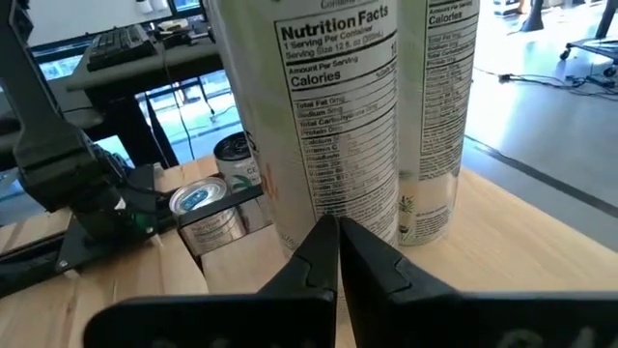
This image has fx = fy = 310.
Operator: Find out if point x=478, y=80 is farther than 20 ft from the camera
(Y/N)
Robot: N
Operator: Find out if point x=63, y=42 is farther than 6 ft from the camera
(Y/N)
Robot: Y
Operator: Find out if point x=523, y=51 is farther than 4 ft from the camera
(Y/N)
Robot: Y
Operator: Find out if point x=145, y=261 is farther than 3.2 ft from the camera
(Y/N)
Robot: N
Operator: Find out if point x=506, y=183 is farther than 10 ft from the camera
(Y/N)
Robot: N
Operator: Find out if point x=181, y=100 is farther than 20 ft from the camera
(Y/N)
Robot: N
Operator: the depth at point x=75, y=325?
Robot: Around 1 ft.
